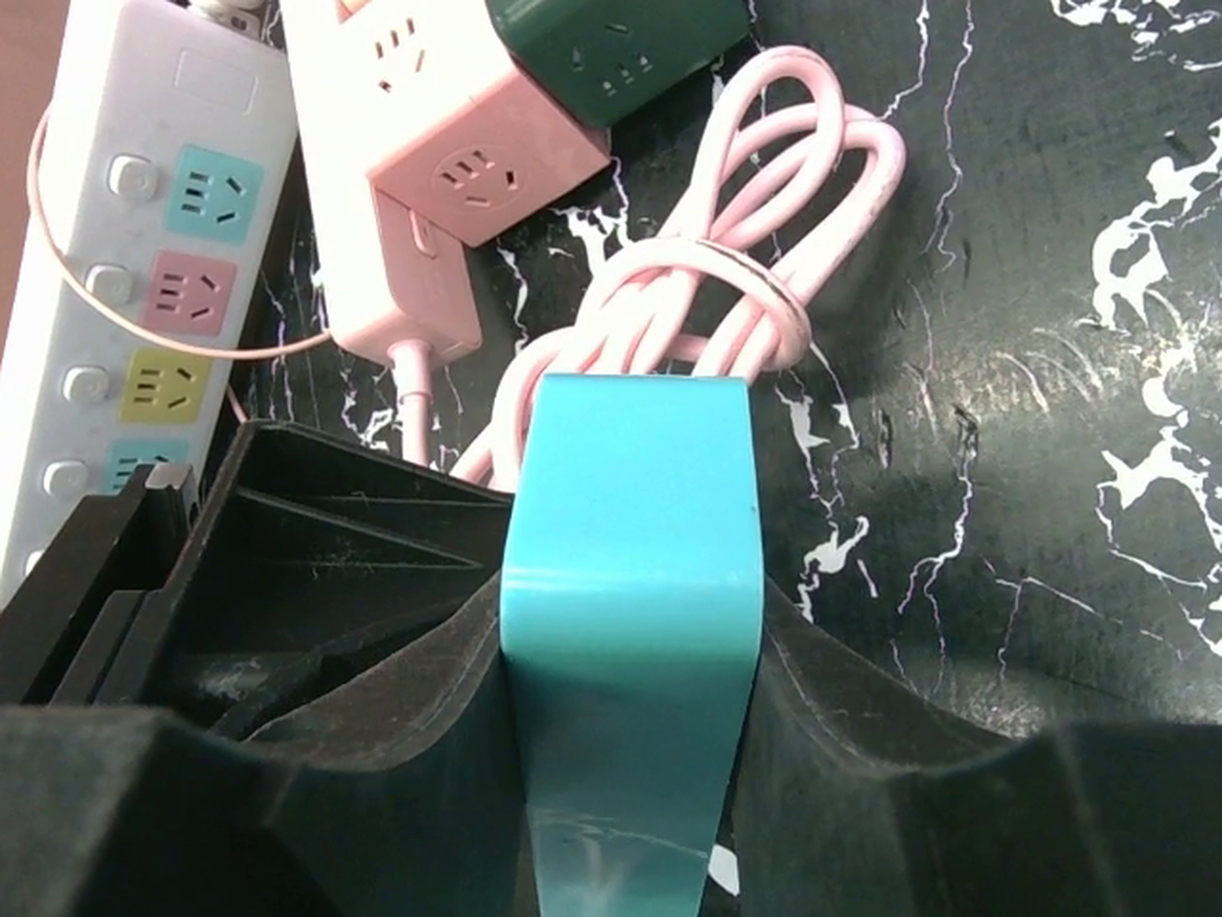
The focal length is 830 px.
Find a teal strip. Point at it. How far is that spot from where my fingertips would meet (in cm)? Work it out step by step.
Where the fingertips would meet: pixel (630, 573), depth ≈ 14.9 cm
Teal strip: pixel (631, 516), depth ≈ 10.7 cm
Forward = object depth - fingertip depth = 10.7 - 14.9 = -4.2 cm
Right of the fingertips ≈ 0.1 cm
Down from the fingertips ≈ -1.3 cm
Total distance = √(forward² + right² + down²) = √((-4.2)² + 0.1² + (-1.3)²) = 4.4 cm
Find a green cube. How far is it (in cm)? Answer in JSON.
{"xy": [615, 50], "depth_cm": 23.1}
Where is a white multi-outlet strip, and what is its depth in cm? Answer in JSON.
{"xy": [136, 287], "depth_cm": 32.0}
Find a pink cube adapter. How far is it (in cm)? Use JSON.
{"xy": [442, 134], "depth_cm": 24.0}
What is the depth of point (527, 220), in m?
0.30
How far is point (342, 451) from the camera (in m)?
0.17
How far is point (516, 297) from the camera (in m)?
0.30
